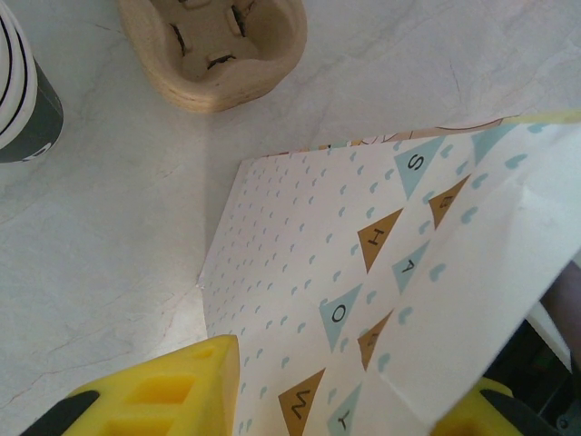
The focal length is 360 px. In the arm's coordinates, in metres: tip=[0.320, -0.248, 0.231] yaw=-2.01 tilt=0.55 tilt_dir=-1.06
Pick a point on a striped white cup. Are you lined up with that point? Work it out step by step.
Striped white cup: at (18, 91)
Spot straight below the gripper: (288, 354)
Gap right in the picture ≈ -0.088 m
Gap up in the picture ≈ 0.088 m
Picture right, in the arm's axes = (cos(yaw), sin(yaw)) = (cos(-2.01), sin(-2.01)) = (-0.425, -0.905)
Picture up, in the arm's axes = (-sin(yaw), cos(yaw)) = (0.905, -0.425)
Move = gap right × picture right + gap up × picture up = -0.088 × (-0.425, -0.905) + 0.088 × (0.905, -0.425) = (0.117, 0.042) m
Goal = tip + move = (0.320, -0.248) + (0.117, 0.042) = (0.437, -0.206) m
Distance to move = √(0.117² + 0.042²) = 0.124 m
Lined up (within 0.02 m)? 0.124 ≥ 0.02, so no
